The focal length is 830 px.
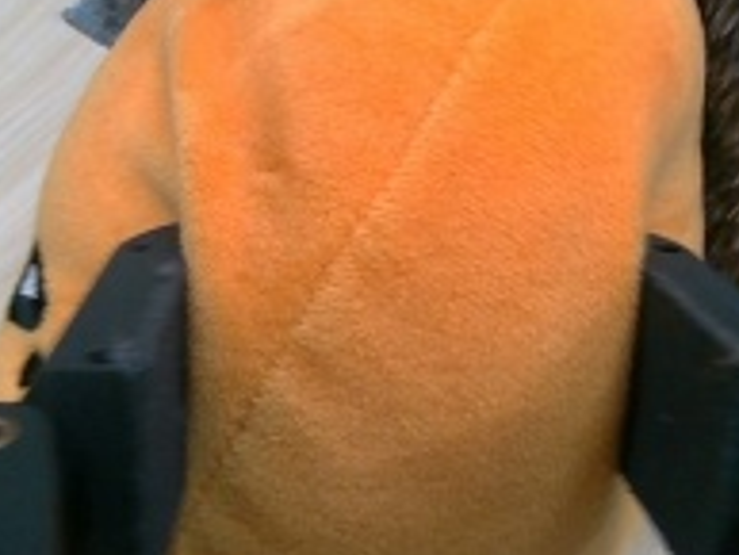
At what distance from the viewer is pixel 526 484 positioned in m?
0.084

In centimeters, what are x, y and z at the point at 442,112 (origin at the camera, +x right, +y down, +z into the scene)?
(0.7, -1.6, 8.3)

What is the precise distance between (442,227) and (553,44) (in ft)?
0.076

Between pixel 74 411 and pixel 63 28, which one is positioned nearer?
pixel 74 411

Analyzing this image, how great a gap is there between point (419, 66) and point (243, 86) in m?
0.018

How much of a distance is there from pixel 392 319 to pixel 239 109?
27mm

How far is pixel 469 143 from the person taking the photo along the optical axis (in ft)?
0.271

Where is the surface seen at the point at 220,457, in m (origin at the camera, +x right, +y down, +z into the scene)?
(-0.015, 0.018, 0.083)

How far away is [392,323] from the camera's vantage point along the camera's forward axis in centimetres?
8.0

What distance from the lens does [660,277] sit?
0.086 metres

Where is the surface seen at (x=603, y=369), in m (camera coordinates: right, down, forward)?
(0.023, 0.009, 0.086)

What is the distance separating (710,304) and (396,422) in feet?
0.103

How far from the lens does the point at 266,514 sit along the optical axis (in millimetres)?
81

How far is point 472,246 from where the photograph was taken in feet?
0.268

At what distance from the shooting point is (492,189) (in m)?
0.082

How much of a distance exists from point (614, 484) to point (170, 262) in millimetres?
53

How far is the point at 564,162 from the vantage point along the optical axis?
8.4cm

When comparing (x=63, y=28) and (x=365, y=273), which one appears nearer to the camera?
(x=365, y=273)

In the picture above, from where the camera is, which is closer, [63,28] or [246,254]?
[246,254]

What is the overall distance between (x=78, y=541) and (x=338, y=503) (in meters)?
0.024

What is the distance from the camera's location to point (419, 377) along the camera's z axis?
80 mm
